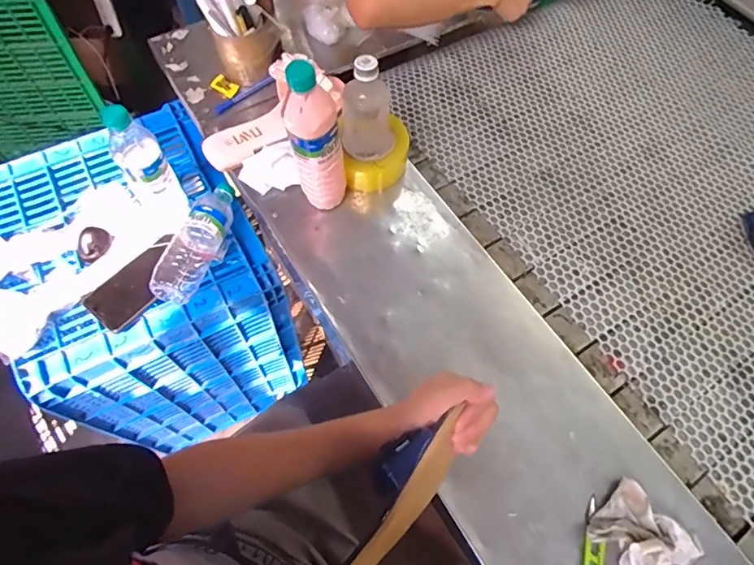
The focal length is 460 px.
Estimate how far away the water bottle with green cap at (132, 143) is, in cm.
68.7
